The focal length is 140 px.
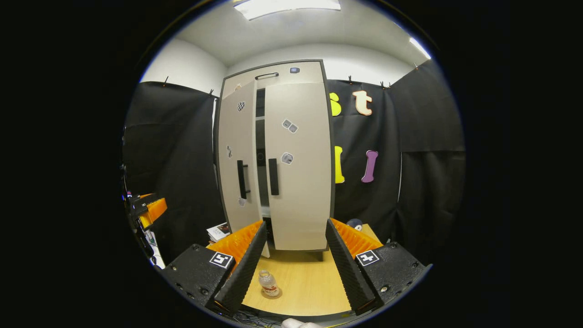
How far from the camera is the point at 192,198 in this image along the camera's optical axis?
918mm

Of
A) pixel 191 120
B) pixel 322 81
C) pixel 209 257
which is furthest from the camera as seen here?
pixel 191 120

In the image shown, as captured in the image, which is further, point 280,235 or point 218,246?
point 280,235

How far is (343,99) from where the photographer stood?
0.87 meters

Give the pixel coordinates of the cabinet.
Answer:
(299,75)

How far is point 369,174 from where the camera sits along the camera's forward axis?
0.95m

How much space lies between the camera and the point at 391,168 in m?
0.91

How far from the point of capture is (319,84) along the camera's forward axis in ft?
1.31

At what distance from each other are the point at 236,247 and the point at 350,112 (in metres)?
1.12

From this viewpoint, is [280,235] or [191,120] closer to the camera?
[280,235]

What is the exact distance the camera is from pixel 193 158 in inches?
36.30

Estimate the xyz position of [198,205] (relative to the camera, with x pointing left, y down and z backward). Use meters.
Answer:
(0.817, 0.306, -0.968)

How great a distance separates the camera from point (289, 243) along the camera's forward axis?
20.08 inches

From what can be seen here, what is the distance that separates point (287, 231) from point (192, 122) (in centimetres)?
118.0

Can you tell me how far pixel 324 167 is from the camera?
1.495 ft

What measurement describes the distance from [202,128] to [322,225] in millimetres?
1242

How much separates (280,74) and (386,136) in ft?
3.10

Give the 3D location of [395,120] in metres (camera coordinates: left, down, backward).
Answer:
(-0.899, -0.535, -0.812)
